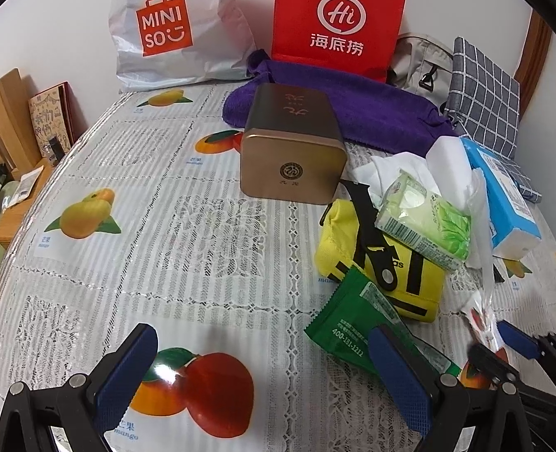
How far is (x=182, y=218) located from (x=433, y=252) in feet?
0.642

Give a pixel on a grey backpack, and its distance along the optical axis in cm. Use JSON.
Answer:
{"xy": [420, 62], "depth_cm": 38.2}

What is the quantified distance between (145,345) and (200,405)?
6.2 centimetres

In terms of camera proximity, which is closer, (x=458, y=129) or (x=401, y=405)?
(x=401, y=405)

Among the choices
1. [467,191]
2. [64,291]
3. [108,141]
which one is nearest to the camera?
[64,291]

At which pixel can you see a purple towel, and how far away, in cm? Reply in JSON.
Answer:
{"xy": [371, 103], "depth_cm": 39.9}

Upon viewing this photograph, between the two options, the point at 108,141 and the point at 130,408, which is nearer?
the point at 130,408

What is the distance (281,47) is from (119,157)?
1.121 feet

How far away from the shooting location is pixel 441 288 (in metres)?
0.156

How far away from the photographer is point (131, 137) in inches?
10.58

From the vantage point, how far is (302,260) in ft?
0.603

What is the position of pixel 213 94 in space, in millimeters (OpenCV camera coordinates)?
(-97, -208, 351)

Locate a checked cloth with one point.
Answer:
[486, 91]

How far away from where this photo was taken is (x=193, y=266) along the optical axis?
0.170 meters

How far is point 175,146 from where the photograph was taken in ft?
0.849

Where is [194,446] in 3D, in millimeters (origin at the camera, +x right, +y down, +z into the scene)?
(-47, 124, 97)

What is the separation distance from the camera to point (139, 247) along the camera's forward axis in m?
0.175

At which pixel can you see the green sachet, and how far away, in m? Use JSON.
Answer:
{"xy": [350, 318], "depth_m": 0.139}

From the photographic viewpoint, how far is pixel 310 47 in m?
0.376

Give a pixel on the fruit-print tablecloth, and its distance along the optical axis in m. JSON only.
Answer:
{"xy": [144, 256], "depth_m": 0.170}

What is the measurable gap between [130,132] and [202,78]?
16.4cm

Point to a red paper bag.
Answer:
(338, 21)

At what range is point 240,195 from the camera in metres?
0.220
